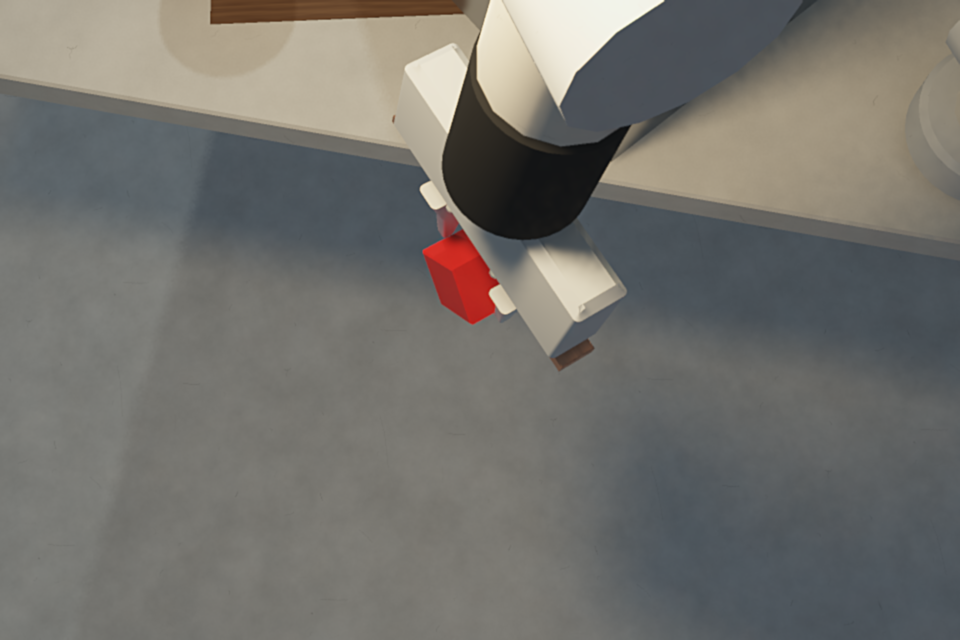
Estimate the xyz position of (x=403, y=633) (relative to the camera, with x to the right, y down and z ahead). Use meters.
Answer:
(-0.083, 0.339, 1.348)

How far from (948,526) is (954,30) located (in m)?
0.83

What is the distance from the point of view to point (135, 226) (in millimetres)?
1484

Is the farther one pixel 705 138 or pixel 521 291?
pixel 705 138

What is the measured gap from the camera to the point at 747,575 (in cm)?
135.8

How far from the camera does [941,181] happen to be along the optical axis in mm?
747

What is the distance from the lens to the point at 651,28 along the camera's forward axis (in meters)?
0.31

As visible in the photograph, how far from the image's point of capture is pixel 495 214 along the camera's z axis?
448mm

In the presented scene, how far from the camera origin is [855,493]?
1.38m

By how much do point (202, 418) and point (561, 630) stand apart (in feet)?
1.53

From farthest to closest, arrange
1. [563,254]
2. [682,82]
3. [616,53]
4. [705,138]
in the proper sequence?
[705,138]
[563,254]
[682,82]
[616,53]

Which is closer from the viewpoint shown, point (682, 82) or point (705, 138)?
point (682, 82)

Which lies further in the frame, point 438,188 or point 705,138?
point 705,138

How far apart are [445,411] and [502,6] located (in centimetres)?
107.4

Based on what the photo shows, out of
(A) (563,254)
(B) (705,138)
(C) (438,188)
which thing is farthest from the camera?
(B) (705,138)

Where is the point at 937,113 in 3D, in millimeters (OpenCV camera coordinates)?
(270, -122, 736)

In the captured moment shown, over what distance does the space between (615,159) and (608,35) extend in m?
0.47

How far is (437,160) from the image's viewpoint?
506 millimetres

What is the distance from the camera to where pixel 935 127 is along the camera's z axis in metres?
0.73

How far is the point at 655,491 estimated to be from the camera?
1.39 m

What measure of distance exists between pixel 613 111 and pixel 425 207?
3.755 feet

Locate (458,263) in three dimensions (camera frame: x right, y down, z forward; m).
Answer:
(-0.010, -0.025, 0.553)
